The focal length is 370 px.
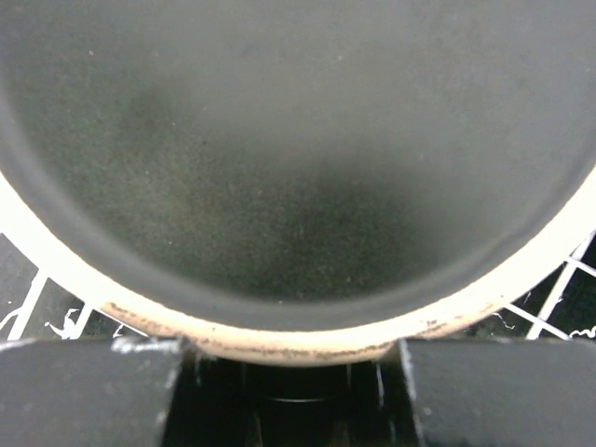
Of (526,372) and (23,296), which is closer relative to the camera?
(526,372)

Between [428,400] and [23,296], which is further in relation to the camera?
[23,296]

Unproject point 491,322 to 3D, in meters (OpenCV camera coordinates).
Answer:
(0.097, 0.049, 0.185)

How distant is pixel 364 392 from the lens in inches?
1.64

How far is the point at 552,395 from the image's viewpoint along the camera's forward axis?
0.099 ft

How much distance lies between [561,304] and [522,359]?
0.190 meters

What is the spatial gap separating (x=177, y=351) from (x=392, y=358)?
2.0 cm

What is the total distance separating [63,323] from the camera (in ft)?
0.643

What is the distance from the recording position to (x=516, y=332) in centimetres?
18.5

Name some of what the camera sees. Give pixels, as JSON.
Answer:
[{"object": "dark mug", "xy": [298, 168]}]

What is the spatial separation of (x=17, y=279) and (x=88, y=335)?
0.050m

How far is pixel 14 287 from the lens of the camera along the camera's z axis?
0.196 meters

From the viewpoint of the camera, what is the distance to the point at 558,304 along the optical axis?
184mm

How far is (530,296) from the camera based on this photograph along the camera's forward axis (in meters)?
0.184

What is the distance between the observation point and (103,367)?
0.032m

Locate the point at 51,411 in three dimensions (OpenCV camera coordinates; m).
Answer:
(-0.021, 0.015, 0.030)
